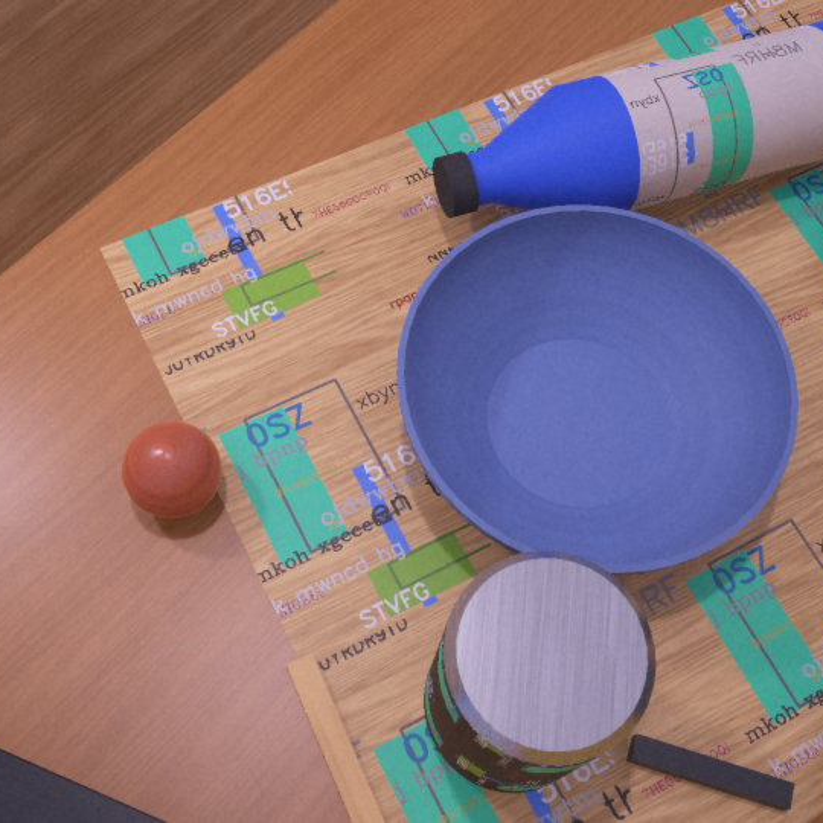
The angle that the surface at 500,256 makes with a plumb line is 30°.
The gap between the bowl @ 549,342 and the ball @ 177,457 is 8 cm.
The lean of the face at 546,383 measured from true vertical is 90°.
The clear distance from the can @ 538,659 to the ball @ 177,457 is 12 cm.
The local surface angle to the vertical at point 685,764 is 90°.
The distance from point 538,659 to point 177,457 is 18 cm.
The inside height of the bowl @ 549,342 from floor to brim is 5 cm.
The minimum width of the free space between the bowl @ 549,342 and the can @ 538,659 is 1 cm.
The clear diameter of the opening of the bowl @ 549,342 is 17 cm.
